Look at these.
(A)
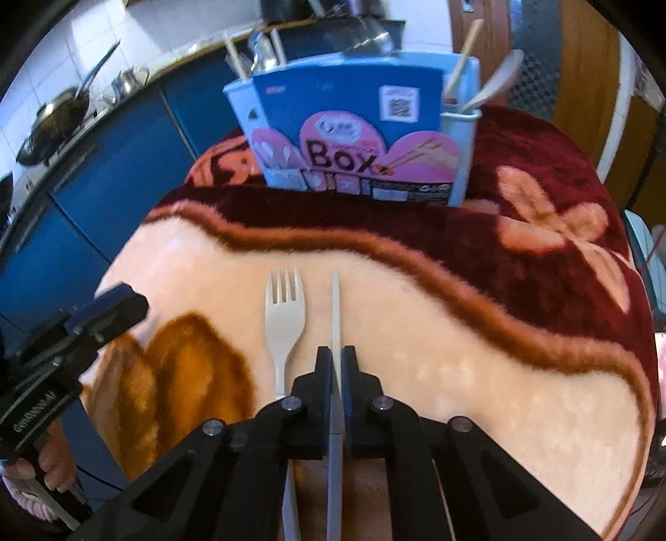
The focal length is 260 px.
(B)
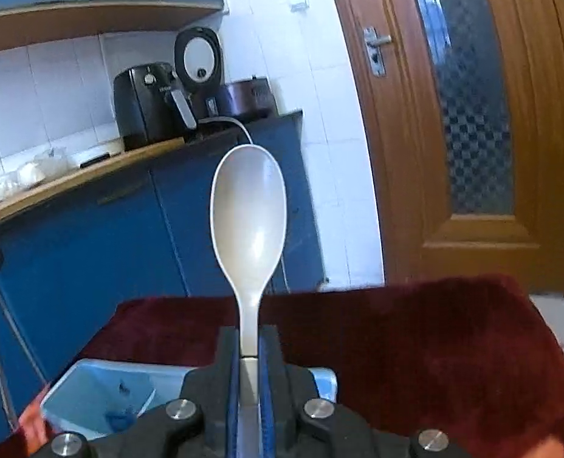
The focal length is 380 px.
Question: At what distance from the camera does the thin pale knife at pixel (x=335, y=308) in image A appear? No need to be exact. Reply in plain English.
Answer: The z-distance from the camera to the thin pale knife at pixel (x=335, y=308) in image A is 141 mm.

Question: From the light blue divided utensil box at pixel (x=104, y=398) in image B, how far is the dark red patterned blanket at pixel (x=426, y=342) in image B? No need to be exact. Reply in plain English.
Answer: A straight line from the light blue divided utensil box at pixel (x=104, y=398) in image B to the dark red patterned blanket at pixel (x=426, y=342) in image B would be 303 mm long.

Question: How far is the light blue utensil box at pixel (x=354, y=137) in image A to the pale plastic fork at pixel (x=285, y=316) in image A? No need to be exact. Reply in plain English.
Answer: The straight-line distance between the light blue utensil box at pixel (x=354, y=137) in image A and the pale plastic fork at pixel (x=285, y=316) in image A is 119 mm.

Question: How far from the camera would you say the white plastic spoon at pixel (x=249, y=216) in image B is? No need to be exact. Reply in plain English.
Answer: The estimated depth of the white plastic spoon at pixel (x=249, y=216) in image B from the camera is 152 mm.

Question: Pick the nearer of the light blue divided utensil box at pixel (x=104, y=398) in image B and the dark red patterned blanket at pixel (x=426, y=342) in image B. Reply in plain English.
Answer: Out of the light blue divided utensil box at pixel (x=104, y=398) in image B and the dark red patterned blanket at pixel (x=426, y=342) in image B, closest to the camera is the light blue divided utensil box.

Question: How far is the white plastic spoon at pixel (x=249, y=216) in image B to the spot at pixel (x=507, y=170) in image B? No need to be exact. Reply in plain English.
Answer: The Euclidean distance from the white plastic spoon at pixel (x=249, y=216) in image B to the spot at pixel (x=507, y=170) in image B measures 1290 mm.

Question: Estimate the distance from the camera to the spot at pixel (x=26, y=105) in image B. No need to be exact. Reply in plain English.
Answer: Relative to the camera, the spot at pixel (x=26, y=105) in image B sits at a depth of 999 mm.

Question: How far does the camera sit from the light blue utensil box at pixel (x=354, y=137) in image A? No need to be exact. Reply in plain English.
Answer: Measured from the camera, the light blue utensil box at pixel (x=354, y=137) in image A is 141 mm away.

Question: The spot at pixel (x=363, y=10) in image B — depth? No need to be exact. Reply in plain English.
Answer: The range from the camera to the spot at pixel (x=363, y=10) in image B is 1145 mm.

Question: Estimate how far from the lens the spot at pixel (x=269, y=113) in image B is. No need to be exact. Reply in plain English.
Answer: The spot at pixel (x=269, y=113) in image B appears at a camera distance of 1424 mm.

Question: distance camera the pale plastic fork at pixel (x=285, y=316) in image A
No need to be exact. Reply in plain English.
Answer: The camera sees the pale plastic fork at pixel (x=285, y=316) in image A at a depth of 145 mm.

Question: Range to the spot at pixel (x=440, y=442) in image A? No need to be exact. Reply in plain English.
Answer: In camera coordinates, the spot at pixel (x=440, y=442) in image A has a depth of 65 mm.

